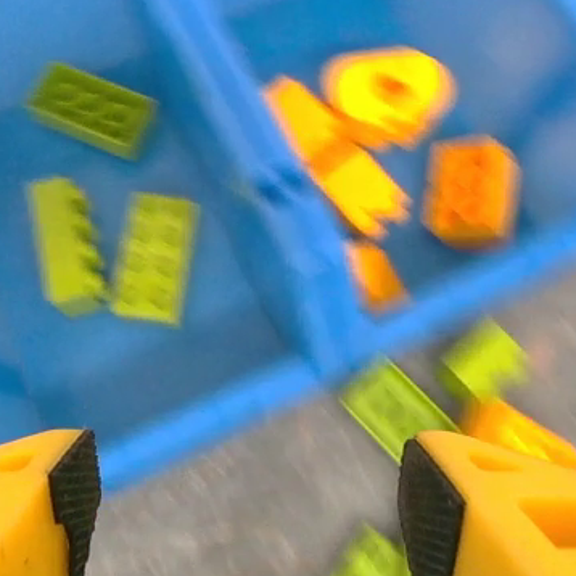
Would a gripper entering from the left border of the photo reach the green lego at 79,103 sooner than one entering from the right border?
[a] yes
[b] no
a
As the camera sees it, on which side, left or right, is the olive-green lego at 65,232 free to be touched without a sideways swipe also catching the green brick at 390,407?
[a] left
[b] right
a
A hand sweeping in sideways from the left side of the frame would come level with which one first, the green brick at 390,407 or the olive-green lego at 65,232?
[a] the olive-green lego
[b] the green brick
a
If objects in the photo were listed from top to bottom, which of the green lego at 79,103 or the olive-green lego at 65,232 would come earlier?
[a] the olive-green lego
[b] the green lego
b
